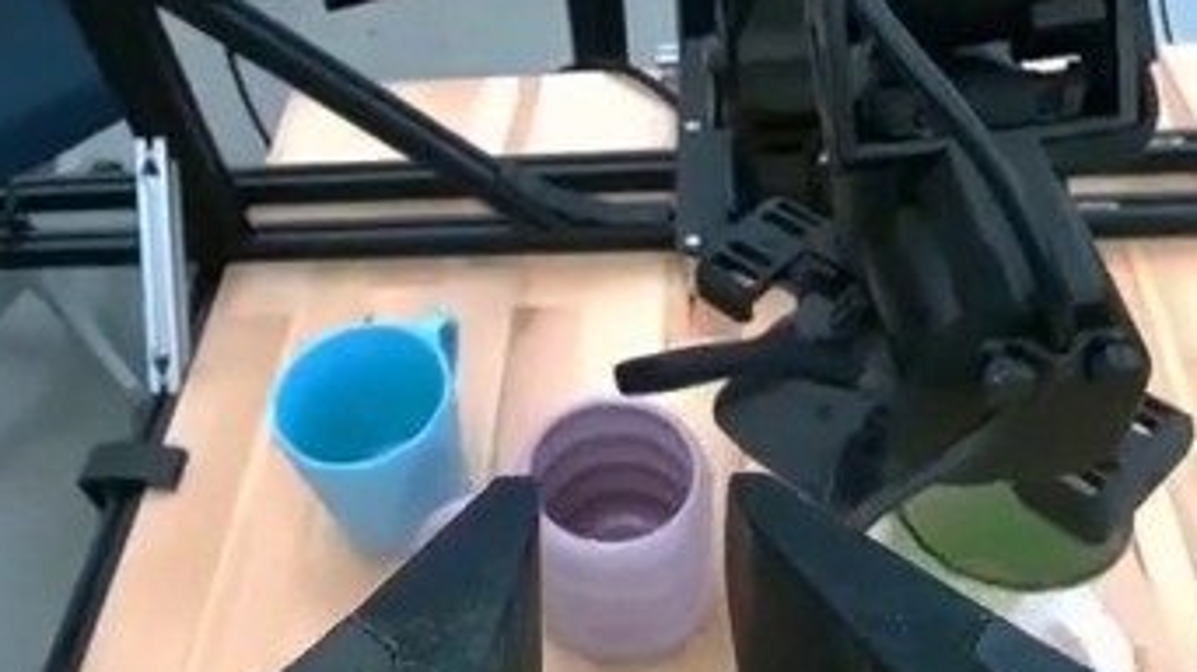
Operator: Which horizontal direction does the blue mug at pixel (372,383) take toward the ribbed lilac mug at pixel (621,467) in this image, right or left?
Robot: Right.
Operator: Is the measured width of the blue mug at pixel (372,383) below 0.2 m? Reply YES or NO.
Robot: YES.
